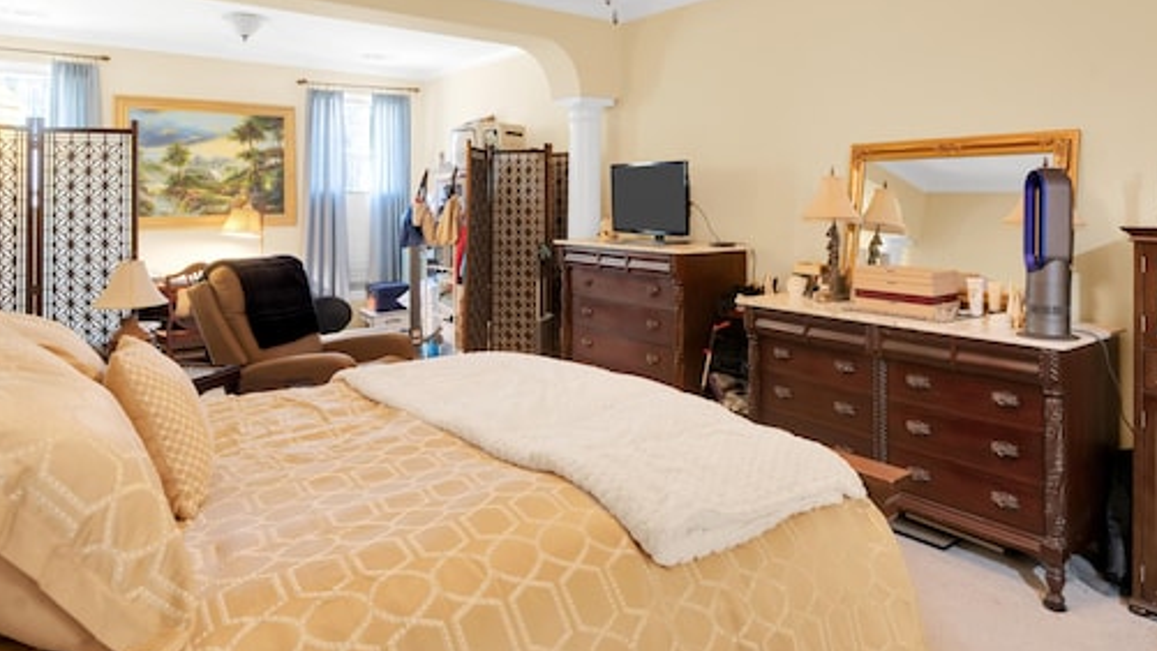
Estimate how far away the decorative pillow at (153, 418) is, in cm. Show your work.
Edges: (120, 337), (206, 500)
Physical span ≈ 38.9 cm
Apparent span = sqrt((206 - 120)^2 + (500 - 337)^2) = 184 px
Focal length ≈ 750 px
Depth = focal length * physical span / apparent span = 750 * 38.9 / 184 = 158.6 cm
